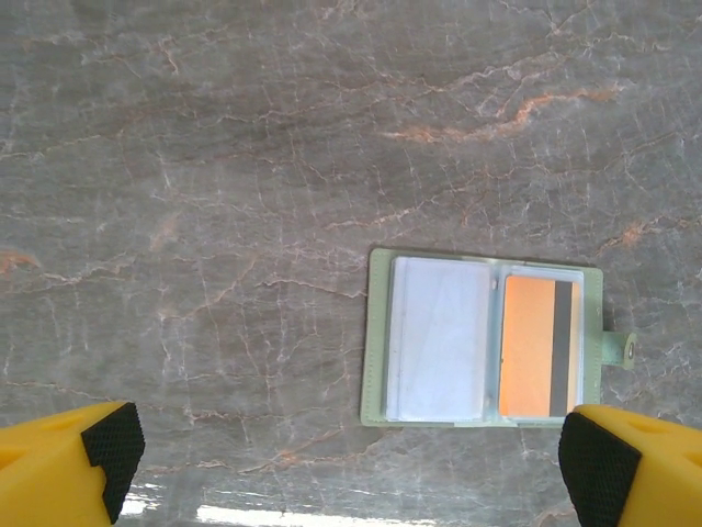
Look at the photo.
distance from camera to pixel <406, 205>?
=> 26.7 centimetres, roughly.
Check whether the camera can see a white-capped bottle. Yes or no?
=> no
Is the orange card nearer the camera than pixel <655, 40> is? Yes or no?
=> yes
What distance is the card holder at <373, 342> from the camera at?
=> It's roughly 25.8 centimetres from the lens.
